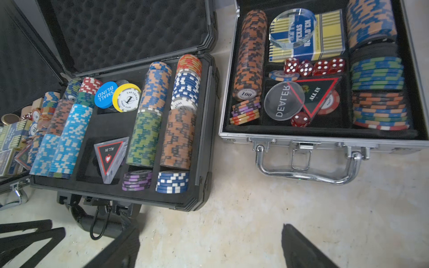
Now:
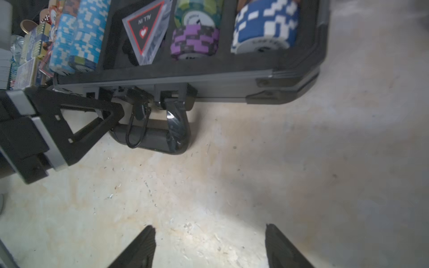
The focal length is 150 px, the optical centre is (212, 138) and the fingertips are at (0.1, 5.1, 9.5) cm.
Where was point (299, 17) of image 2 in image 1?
[188, 177]
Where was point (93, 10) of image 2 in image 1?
[72, 137]
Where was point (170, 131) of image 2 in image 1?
[124, 228]
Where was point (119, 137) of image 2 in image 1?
[85, 227]
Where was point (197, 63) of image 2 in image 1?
[139, 193]
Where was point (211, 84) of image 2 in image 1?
[148, 203]
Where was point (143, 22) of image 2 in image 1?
[108, 151]
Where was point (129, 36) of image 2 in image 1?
[98, 158]
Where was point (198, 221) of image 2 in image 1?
out of view
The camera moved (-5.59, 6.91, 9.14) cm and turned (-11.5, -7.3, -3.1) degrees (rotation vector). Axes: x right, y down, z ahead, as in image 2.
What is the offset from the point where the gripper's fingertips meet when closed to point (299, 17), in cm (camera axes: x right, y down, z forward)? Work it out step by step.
In image 1: (188, 177)
Lens distortion: small, but non-square pixels can throw off triangulation
Estimated depth ≈ 8.5 cm
Right of the camera ≈ 4.9 cm
Down from the camera ≈ -6.4 cm
Offset = (right, down, depth) − fingertips = (4.9, -6.4, 8.5) − (0.1, 5.1, 9.5) = (4.8, -11.5, -1.0) cm
Would the fingertips close on that exact spot? no
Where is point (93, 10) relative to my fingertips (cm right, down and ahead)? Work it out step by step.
In image 1: (72, 137)
Lens distortion: small, but non-square pixels can throw off triangulation
Estimated depth ≈ 16.9 cm
Right of the camera ≈ -13.4 cm
Down from the camera ≈ -13.5 cm
Offset = (right, down, depth) − fingertips = (-13.4, -13.5, 16.9) − (0.1, 5.1, 9.5) = (-13.5, -18.6, 7.4) cm
Would the fingertips close on that exact spot? no
